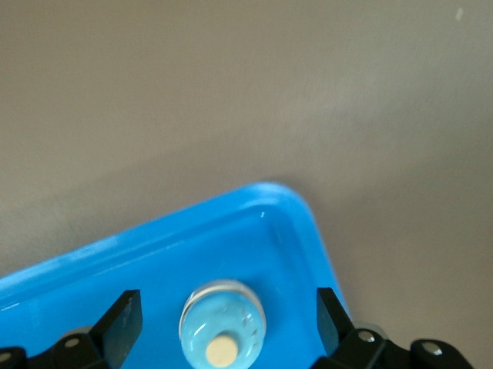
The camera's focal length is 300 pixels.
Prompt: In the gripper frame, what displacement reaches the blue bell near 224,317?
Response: left by 0.5 centimetres, down by 3.1 centimetres and forward by 3.0 centimetres

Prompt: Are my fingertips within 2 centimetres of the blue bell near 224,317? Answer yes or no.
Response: no

